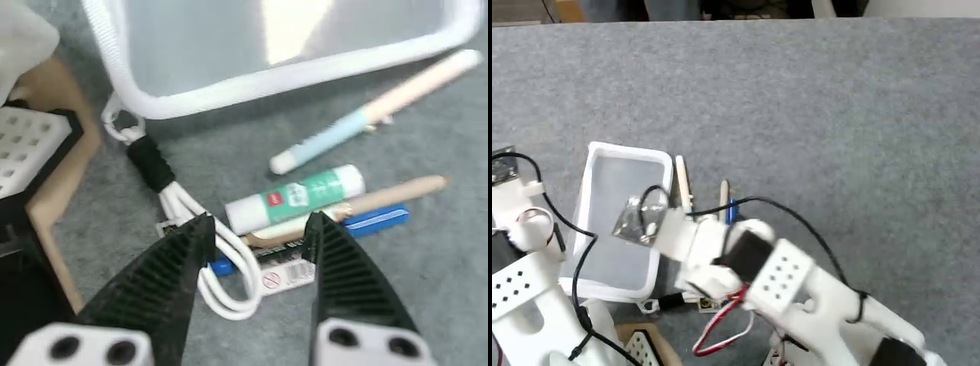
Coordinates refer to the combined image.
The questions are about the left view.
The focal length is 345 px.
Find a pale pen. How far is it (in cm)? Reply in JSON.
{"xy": [366, 118], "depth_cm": 20.8}
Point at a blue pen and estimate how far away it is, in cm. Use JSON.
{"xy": [377, 220], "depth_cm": 21.3}
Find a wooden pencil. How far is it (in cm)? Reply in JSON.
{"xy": [396, 189], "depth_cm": 21.9}
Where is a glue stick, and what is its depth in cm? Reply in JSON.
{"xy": [297, 199], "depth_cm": 20.5}
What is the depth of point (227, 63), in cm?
20.5
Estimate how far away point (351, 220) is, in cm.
21.3
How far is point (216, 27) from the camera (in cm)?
20.2
